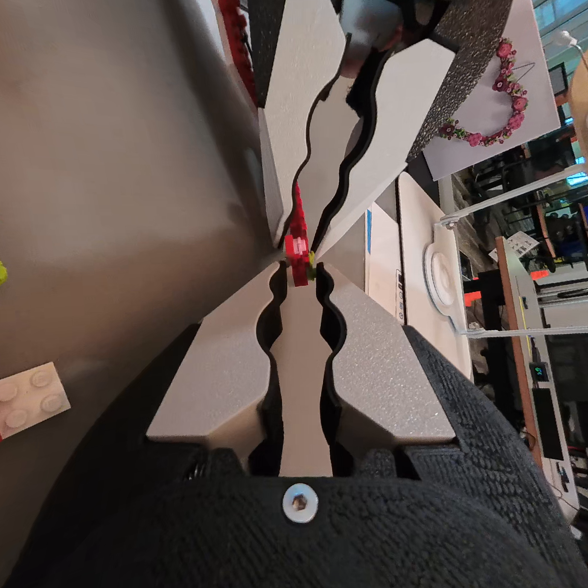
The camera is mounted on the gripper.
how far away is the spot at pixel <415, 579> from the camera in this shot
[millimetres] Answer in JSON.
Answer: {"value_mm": 42}
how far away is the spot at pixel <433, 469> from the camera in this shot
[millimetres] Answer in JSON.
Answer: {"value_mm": 58}
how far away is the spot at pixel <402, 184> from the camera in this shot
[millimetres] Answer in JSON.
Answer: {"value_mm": 328}
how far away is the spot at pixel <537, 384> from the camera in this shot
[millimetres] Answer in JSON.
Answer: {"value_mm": 1253}
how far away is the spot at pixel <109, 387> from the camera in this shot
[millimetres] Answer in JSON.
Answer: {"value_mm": 111}
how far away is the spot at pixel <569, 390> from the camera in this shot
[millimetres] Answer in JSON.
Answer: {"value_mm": 1993}
